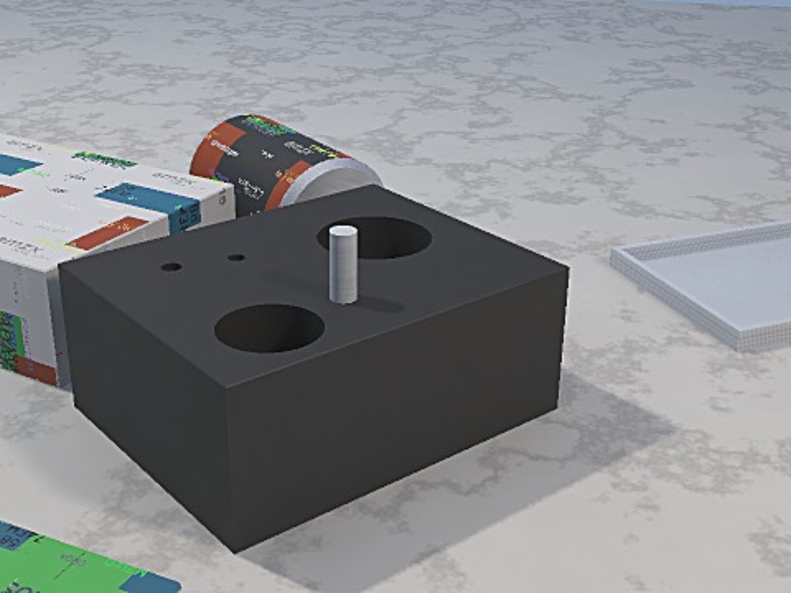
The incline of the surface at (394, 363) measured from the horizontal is 90 degrees.
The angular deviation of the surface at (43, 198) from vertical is 90 degrees.
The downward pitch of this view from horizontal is 25 degrees.
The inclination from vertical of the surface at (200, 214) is 0 degrees.
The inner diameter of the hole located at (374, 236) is 5.2 cm.
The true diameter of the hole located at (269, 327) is 4.2 cm.
